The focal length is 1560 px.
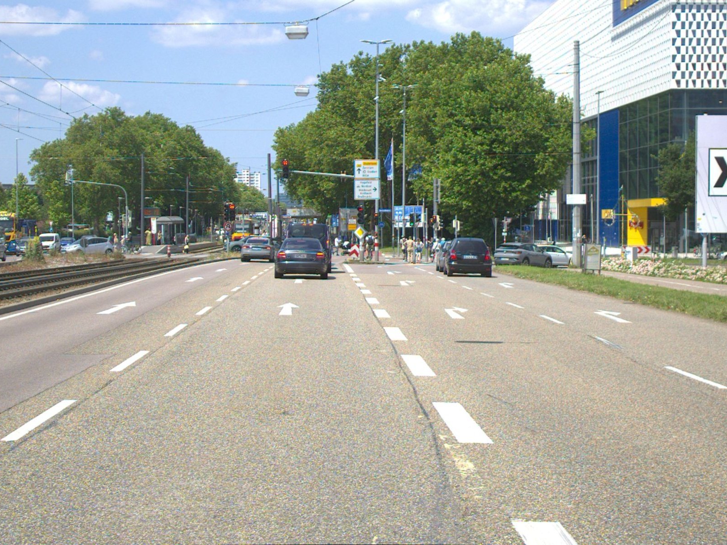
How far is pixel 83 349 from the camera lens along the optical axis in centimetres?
1999

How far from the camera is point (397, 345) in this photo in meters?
21.6

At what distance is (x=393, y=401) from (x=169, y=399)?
6.74 feet

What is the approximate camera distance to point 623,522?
27.3 ft

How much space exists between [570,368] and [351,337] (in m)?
5.01

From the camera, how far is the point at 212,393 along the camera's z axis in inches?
580

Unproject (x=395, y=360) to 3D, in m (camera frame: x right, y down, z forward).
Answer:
(0.39, 1.07, 19.10)

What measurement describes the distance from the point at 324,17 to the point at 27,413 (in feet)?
110

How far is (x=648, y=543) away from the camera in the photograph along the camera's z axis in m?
7.84

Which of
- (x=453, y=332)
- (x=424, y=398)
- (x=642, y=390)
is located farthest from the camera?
(x=453, y=332)

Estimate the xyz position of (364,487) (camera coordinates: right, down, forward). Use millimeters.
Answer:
(3, 1286, 9386)

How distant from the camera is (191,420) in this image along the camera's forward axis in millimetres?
12603

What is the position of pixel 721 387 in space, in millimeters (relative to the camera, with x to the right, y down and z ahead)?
(3854, 1227, 16816)

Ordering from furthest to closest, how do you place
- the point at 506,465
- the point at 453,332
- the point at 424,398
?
the point at 453,332, the point at 424,398, the point at 506,465

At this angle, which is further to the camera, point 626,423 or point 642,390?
point 642,390

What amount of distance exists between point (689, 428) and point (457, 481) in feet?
12.2

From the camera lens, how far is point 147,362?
1794cm

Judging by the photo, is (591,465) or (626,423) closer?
(591,465)

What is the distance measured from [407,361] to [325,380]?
2.68 metres

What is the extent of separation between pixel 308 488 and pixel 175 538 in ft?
5.42

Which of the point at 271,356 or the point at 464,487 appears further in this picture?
the point at 271,356

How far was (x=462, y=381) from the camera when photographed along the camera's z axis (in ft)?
54.3

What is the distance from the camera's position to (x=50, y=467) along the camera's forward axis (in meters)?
10.1
